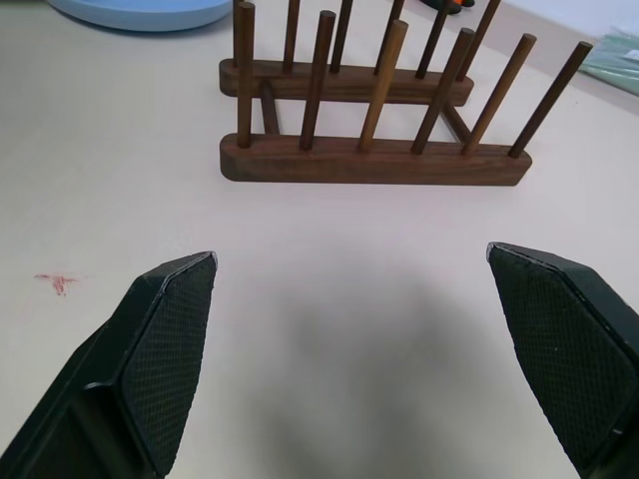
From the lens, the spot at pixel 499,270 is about 9.9 cm away.
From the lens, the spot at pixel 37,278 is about 16.8 cm away.
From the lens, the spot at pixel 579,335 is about 6.8 cm away.
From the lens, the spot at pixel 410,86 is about 31.6 cm away.
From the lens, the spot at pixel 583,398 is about 6.7 cm away.
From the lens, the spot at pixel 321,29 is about 18.5 cm away.
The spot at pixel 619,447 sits 6.0 cm from the camera.
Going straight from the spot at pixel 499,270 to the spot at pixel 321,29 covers 14.4 cm.
